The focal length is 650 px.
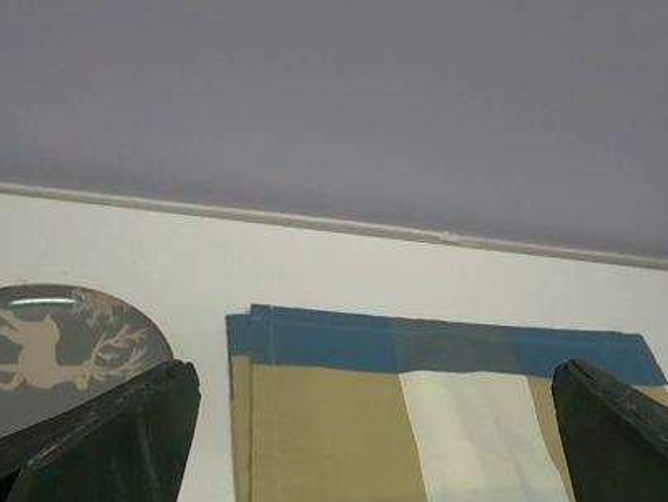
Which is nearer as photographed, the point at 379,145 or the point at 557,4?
the point at 557,4

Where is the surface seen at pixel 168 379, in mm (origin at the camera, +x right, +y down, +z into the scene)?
(-34, 27, 136)

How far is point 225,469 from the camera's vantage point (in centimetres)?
51.9

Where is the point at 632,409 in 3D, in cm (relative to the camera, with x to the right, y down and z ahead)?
(5.0, 2.6, 10.2)

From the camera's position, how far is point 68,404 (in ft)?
1.753

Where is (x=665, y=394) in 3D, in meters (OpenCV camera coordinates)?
(0.372, 0.161, 0.684)

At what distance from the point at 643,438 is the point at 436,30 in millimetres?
657

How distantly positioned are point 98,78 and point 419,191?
0.381 metres

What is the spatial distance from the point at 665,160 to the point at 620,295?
185mm

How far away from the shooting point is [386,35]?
69.3 centimetres

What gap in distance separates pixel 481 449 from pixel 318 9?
0.458m

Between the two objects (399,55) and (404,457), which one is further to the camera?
(399,55)

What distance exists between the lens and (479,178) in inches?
32.13

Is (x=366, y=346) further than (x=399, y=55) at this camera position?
No

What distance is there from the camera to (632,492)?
97 mm

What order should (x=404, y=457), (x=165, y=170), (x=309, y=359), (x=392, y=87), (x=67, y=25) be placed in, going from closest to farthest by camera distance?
(x=404, y=457) → (x=309, y=359) → (x=67, y=25) → (x=392, y=87) → (x=165, y=170)

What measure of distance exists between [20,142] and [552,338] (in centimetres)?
62.5

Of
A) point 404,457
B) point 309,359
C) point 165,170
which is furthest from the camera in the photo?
point 165,170

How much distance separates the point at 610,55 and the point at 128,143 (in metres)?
0.548

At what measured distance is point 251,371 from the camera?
1.982ft

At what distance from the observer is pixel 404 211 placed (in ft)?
2.759

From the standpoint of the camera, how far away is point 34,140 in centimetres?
74.4

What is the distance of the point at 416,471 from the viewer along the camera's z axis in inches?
21.47
